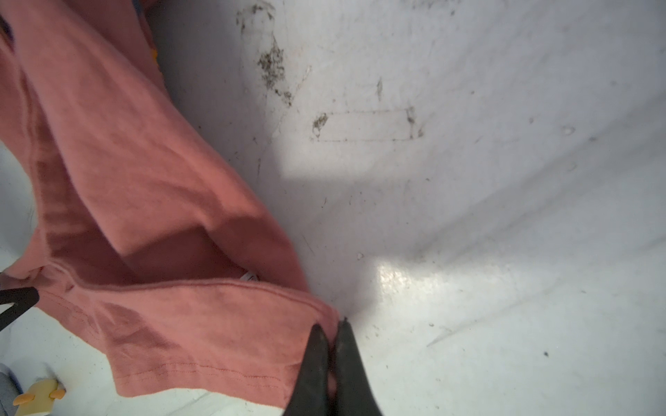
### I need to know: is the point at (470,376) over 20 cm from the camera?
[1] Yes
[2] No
[2]

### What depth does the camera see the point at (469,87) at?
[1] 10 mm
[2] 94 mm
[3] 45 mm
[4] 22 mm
[2]

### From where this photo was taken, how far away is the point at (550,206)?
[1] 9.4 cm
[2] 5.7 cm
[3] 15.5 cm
[1]

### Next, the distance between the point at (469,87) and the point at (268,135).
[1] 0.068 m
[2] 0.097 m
[2]

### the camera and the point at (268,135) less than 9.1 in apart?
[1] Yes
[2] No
[1]

